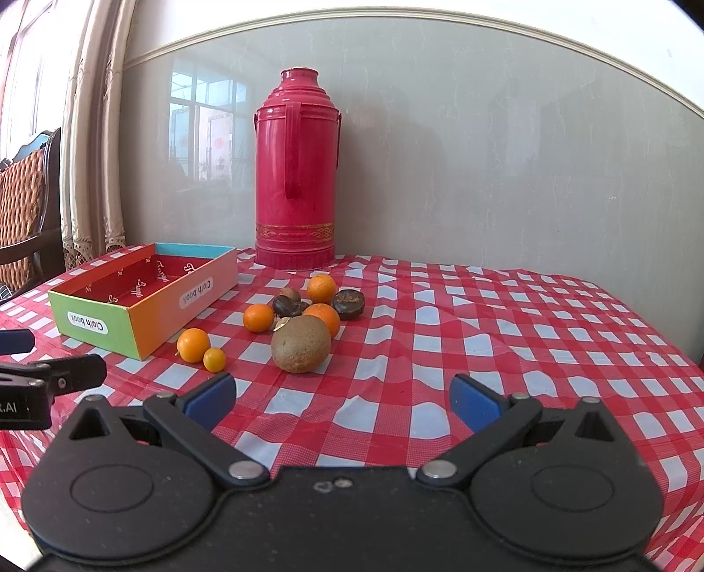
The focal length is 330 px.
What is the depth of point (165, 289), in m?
0.305
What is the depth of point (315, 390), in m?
0.263
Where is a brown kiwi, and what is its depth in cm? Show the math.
Pixel: (300, 343)
Endpoints: (270, 343), (331, 343)
Apparent span = 331 - 270 = 61 px
Physical span ~ 5.3 cm
Distance = focal length * physical span / apparent span = 330 * 5.3 / 61 = 28.7 cm
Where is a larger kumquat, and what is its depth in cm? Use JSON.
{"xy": [193, 345], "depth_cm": 27.7}
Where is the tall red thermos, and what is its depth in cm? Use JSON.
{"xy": [299, 167], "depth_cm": 47.5}
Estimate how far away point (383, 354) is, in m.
0.311
